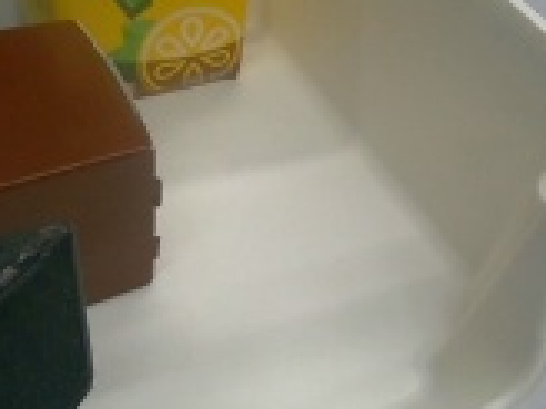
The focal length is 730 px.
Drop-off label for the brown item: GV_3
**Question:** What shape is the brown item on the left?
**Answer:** It is boxy, with a slightly curved edge on its top.

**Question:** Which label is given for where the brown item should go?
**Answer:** GV_3

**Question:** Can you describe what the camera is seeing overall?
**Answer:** The camera looks down into a white container with a mostly empty floor. A brown box-like item and part of a dark green object are on the left, and a yellow package with a citrus slice design stands at the top.

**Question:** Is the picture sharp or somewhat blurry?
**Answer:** The picture is somewhat blurry and low in detail.

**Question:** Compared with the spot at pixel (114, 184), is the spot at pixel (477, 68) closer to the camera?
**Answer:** nope

